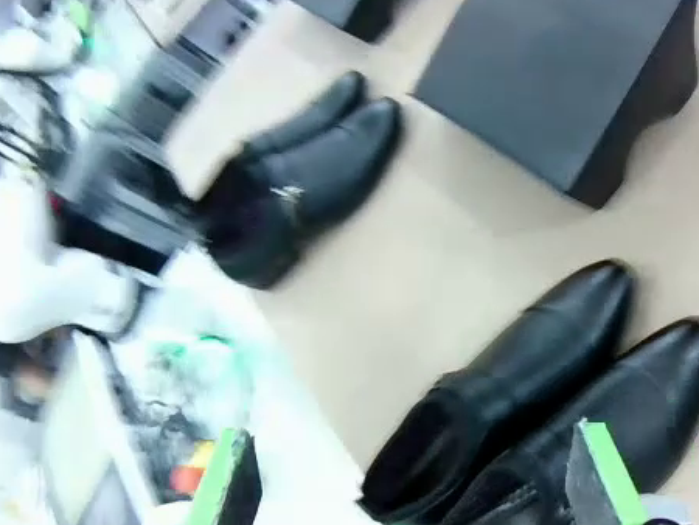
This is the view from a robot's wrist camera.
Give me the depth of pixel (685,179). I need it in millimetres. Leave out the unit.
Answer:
405
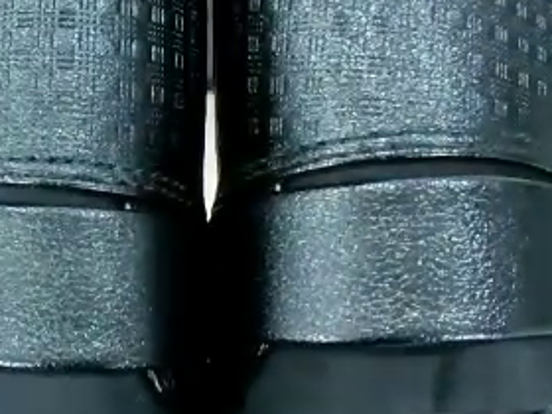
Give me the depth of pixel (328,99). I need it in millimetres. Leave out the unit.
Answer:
97
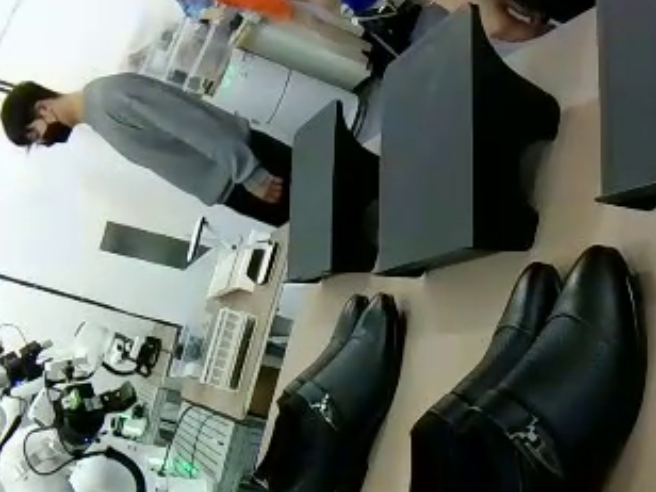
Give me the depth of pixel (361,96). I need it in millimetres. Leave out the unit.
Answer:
4501
